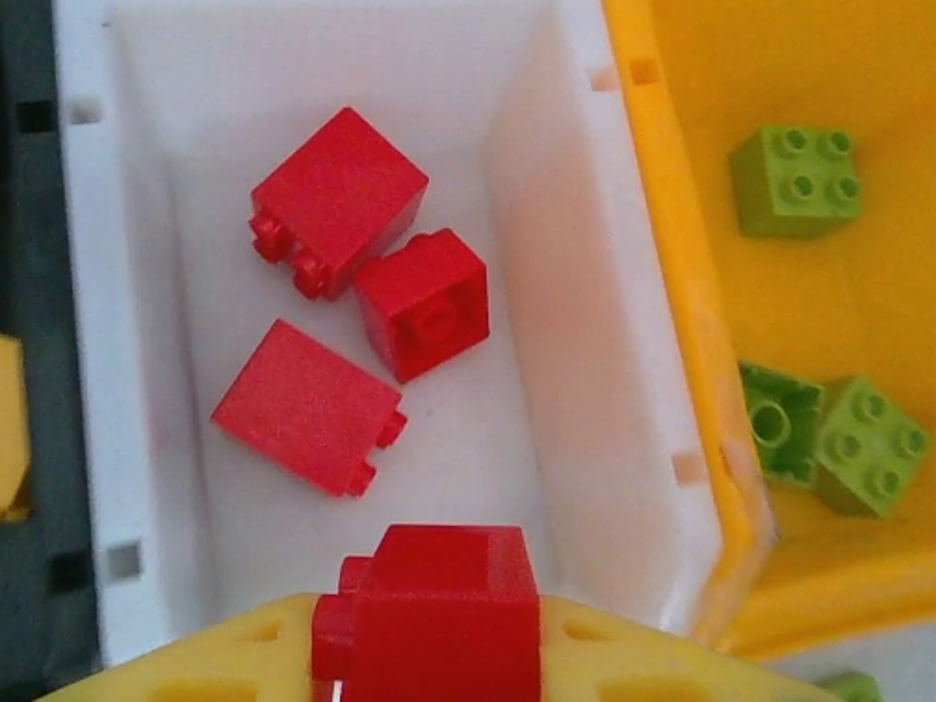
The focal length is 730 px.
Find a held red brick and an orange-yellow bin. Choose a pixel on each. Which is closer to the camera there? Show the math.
Held red brick: at (429, 654), depth ≈ 6.9 cm
Orange-yellow bin: at (894, 301), depth ≈ 23.3 cm
Compare the depths: 6.9 < 23.3
Closer to the camera: held red brick
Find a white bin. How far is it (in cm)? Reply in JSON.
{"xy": [563, 190], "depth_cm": 18.0}
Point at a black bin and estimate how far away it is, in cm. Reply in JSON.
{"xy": [21, 23], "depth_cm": 14.7}
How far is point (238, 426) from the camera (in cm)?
18.1
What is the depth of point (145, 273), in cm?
15.7
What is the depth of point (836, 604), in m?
0.186
